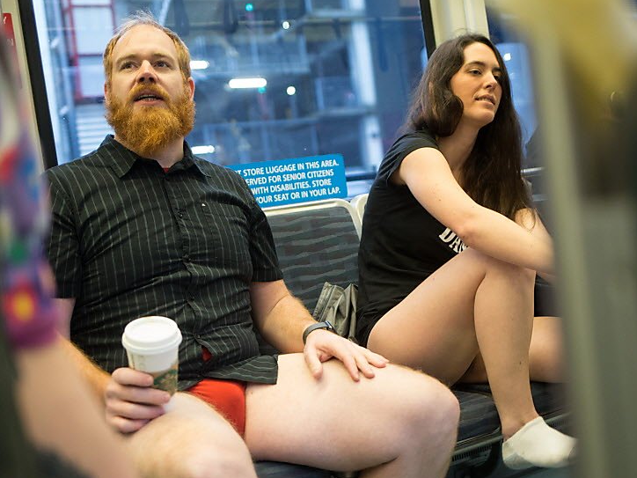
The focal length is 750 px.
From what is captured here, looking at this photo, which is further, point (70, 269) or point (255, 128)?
point (255, 128)

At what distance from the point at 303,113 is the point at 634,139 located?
3.61 meters

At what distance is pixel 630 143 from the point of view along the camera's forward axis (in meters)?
0.40

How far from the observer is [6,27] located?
3.04 meters

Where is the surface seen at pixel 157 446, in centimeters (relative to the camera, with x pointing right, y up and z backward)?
(-29, -38, -135)

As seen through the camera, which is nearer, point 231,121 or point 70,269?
point 70,269

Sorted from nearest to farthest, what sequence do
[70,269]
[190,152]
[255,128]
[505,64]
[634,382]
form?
[634,382], [70,269], [190,152], [505,64], [255,128]

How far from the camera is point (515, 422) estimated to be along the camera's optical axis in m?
1.98

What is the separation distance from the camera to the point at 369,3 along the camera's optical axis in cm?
434

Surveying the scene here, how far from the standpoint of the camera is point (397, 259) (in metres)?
2.33

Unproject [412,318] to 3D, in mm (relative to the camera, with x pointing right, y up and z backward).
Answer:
(263, -223, -2088)

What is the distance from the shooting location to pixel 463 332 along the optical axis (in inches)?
82.8

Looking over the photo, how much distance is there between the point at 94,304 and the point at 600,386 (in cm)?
154

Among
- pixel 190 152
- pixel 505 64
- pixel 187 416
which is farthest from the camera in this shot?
pixel 505 64

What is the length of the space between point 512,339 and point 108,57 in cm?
139

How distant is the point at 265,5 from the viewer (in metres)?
3.92

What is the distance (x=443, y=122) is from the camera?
234 centimetres

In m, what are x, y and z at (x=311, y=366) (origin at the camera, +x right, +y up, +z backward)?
(-0.02, -0.30, -1.74)

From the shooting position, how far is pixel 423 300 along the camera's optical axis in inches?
82.0

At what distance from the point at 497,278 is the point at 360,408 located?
0.59 metres

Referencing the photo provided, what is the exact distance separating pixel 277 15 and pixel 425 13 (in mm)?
820

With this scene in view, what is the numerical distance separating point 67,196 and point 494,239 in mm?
1096
